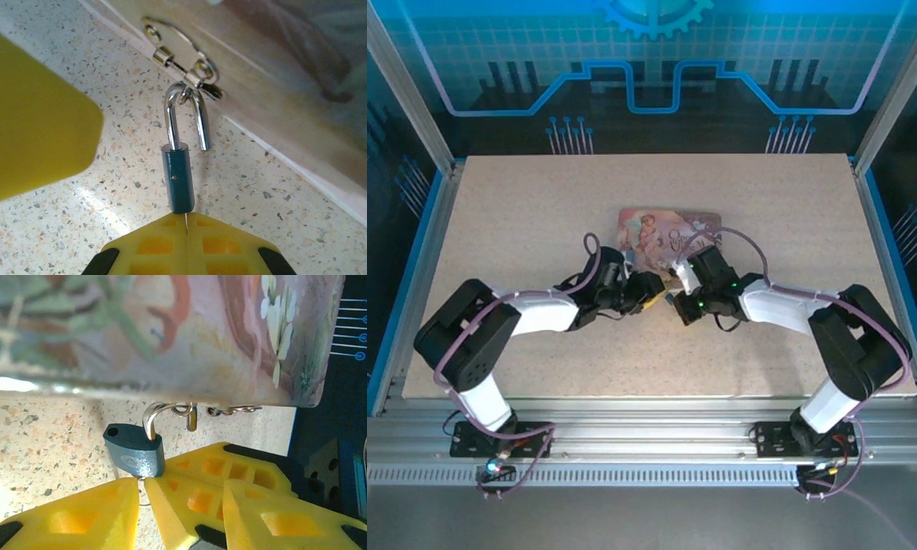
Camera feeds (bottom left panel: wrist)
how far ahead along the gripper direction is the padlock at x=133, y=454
around 2.7 centimeters
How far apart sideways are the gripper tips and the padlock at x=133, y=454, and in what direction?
left: 2.0 centimeters
